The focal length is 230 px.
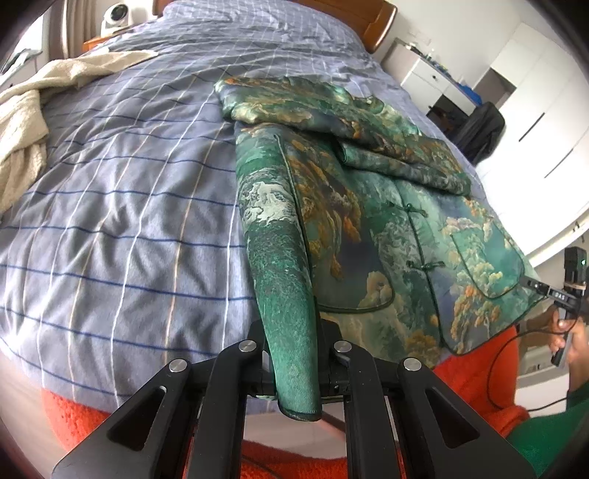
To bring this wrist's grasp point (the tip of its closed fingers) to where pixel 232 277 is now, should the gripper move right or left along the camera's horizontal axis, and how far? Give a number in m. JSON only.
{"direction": "left", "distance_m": 0.054}

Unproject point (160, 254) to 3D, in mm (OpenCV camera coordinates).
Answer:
(-117, 9, 178)

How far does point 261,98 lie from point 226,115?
0.188 ft

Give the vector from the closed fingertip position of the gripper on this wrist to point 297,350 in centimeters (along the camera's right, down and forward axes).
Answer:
(0.2, 0.2, -5.7)

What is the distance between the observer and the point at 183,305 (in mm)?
166

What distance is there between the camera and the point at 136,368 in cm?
12.7

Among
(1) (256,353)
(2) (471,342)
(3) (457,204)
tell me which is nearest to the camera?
(1) (256,353)

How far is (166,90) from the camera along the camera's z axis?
0.912 feet

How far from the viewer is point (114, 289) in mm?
147

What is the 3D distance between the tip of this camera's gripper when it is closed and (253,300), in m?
0.073

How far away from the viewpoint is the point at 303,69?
52.4cm

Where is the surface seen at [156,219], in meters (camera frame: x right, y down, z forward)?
(-0.131, -0.024, 0.190)

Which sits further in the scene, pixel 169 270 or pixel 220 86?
pixel 220 86

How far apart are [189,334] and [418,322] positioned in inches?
8.38

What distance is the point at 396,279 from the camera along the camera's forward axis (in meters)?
0.213

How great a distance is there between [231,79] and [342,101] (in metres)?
0.244

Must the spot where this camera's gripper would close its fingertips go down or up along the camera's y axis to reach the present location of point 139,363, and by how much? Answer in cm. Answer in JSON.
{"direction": "down", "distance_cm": 5.7}

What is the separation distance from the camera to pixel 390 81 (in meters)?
0.861

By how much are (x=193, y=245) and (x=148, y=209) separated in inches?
2.48

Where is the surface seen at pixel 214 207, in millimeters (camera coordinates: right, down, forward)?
(-80, -38, 222)

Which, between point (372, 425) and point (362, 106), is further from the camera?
point (362, 106)

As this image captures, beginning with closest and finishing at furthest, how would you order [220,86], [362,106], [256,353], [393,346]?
[256,353]
[393,346]
[220,86]
[362,106]

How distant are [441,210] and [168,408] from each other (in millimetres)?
413

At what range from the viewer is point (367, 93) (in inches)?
22.31

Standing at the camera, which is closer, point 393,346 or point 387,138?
point 393,346

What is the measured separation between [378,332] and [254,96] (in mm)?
335

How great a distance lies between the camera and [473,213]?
0.381 m
